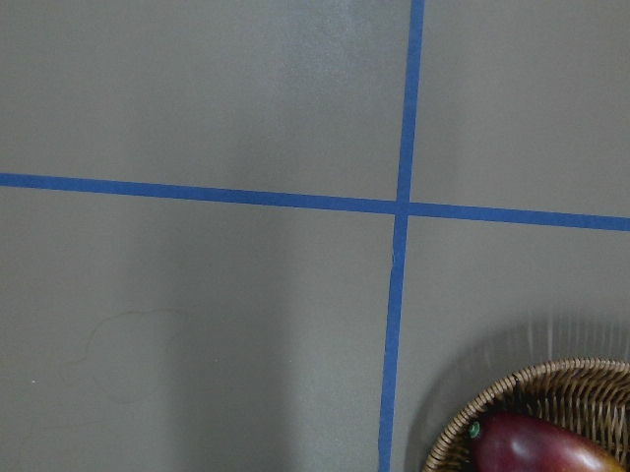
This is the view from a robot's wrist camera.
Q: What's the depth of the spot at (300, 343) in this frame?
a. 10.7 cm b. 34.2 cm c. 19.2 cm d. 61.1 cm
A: b
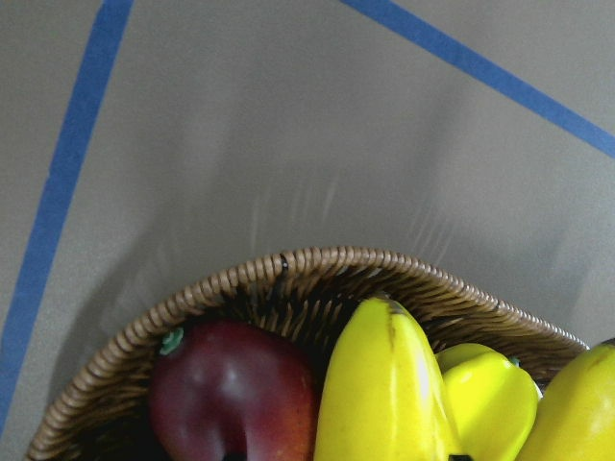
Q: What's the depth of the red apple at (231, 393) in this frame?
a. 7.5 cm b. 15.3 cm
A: b
